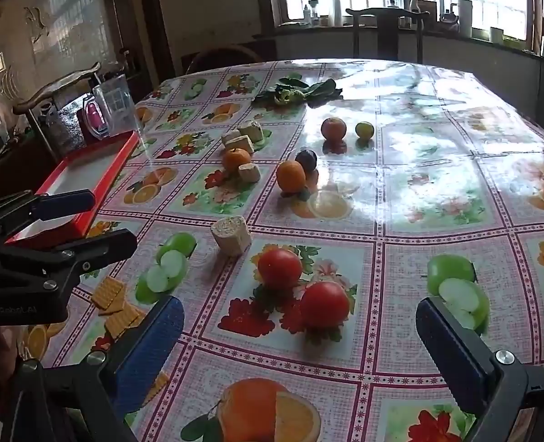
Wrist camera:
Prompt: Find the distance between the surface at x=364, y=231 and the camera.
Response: about 241 mm

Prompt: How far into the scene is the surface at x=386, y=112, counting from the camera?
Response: about 417 mm

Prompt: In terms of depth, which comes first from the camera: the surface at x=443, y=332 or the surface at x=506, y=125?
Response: the surface at x=443, y=332

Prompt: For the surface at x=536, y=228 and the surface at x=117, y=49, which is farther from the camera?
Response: the surface at x=117, y=49

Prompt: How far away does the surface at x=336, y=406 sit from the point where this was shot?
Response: about 137 mm

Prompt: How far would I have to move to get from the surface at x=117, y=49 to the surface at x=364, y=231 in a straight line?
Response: about 2019 mm

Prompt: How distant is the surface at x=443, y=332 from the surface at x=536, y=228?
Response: about 196 mm

